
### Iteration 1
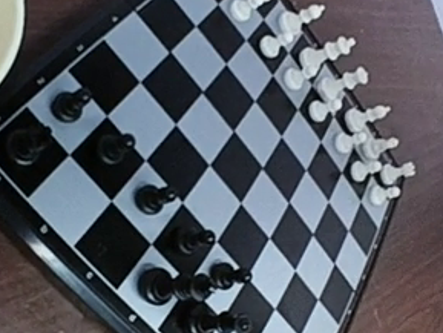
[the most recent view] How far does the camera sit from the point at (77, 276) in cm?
23.1 centimetres

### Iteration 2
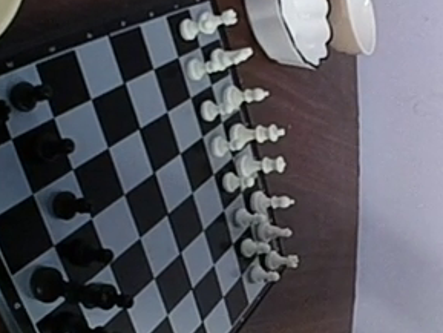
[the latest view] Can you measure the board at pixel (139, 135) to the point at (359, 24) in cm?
43.1 centimetres
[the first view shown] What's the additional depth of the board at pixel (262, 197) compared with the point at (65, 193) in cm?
9.0 centimetres
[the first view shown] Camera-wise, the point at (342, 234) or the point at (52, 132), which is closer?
The point at (52, 132)
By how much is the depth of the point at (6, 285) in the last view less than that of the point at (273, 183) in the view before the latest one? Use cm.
9.5 centimetres
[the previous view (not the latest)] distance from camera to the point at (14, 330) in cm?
22.3 centimetres
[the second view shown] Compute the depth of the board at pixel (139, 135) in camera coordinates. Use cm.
33.3 centimetres
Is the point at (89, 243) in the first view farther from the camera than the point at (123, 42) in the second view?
No
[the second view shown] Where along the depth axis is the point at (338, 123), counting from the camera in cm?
69.8 centimetres
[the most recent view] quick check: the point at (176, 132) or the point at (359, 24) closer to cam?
The point at (176, 132)
